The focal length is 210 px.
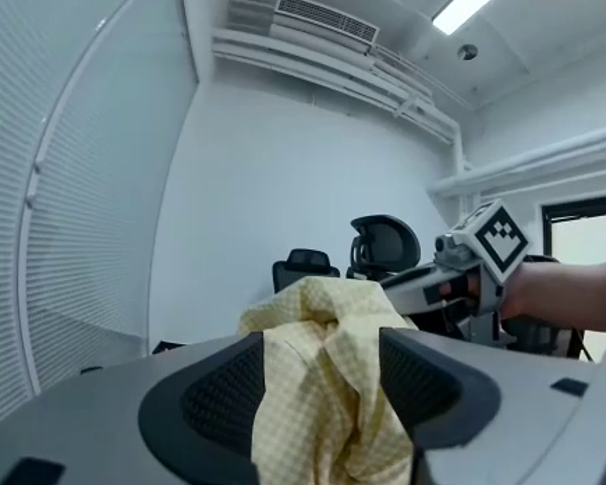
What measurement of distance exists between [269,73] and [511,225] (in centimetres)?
267.2

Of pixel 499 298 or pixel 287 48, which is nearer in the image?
pixel 499 298

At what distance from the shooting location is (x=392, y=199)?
2259 mm

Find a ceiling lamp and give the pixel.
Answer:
(472, 2)

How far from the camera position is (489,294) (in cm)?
17.0

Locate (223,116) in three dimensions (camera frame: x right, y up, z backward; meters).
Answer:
(-0.775, 1.191, -1.759)

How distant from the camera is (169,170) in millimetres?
1472

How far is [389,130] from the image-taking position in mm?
2345

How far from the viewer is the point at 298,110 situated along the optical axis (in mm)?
2003

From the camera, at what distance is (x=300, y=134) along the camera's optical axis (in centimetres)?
198.2

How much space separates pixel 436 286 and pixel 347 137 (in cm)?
233.9

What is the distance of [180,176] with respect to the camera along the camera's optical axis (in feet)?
5.135

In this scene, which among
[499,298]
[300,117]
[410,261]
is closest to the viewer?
[499,298]

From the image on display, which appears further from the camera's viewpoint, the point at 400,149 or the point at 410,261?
the point at 400,149

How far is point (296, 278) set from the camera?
5.103 feet

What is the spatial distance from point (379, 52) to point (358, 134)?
94.0 centimetres

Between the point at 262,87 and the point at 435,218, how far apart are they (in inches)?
103.83

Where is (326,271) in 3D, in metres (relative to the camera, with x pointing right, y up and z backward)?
(0.182, -0.223, -1.612)
